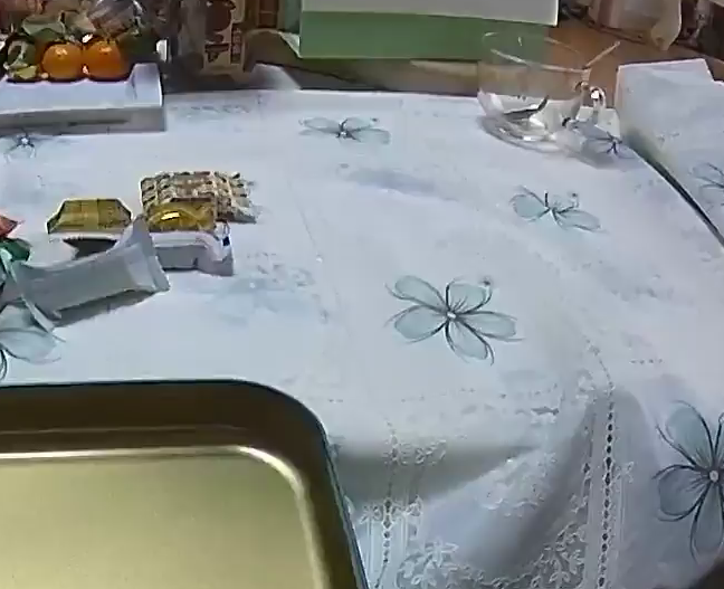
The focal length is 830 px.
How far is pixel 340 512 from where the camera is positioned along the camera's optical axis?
0.29 meters

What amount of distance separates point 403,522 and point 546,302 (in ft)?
0.61

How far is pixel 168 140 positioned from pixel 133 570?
41.4 centimetres

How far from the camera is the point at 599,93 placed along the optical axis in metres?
0.68

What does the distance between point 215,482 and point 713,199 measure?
46.1 cm

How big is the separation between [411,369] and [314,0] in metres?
0.42

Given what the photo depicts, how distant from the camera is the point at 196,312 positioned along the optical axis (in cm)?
44.1

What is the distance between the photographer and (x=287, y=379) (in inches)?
15.75

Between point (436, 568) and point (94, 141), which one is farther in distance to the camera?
point (94, 141)

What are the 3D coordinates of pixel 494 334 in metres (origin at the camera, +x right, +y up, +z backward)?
(0.073, -0.021, -0.457)

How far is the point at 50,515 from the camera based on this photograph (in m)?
0.30

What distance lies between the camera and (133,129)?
644mm

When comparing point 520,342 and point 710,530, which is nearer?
point 710,530

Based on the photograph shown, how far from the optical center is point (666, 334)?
0.48m

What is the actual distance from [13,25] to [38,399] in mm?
631

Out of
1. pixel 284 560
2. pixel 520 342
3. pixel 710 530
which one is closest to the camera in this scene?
pixel 284 560

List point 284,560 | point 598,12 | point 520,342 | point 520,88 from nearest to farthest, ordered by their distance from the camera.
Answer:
point 284,560
point 520,342
point 520,88
point 598,12

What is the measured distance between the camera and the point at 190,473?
333 mm

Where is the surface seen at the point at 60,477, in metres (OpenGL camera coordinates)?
(-0.123, -0.073, -0.321)

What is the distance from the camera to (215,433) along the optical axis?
1.139 ft

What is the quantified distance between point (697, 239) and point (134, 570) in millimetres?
482

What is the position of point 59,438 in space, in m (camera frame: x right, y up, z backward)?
(-0.127, -0.059, -0.332)

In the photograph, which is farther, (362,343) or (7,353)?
(362,343)
